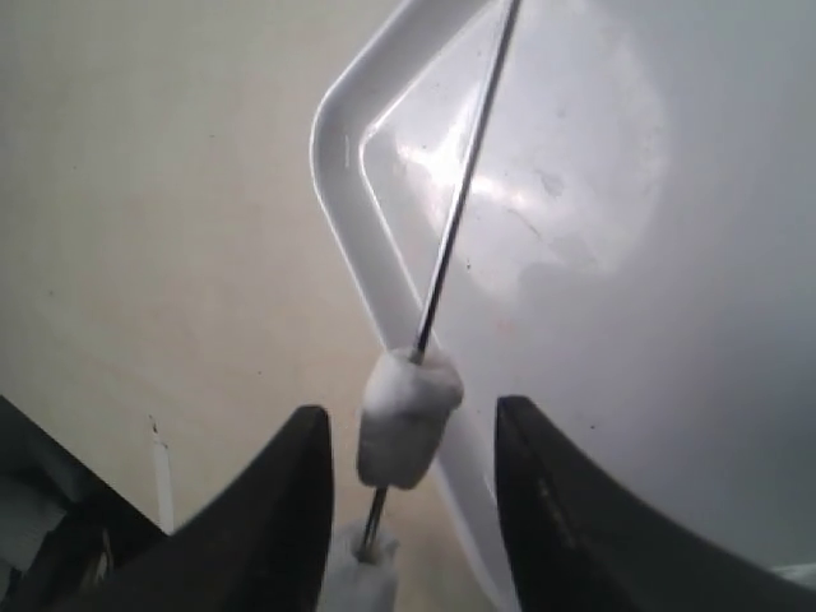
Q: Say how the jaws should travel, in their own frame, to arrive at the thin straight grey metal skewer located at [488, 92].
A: 24 millimetres to the right; 61 millimetres up; 90 millimetres forward
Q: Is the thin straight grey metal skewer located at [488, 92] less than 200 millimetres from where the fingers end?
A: yep
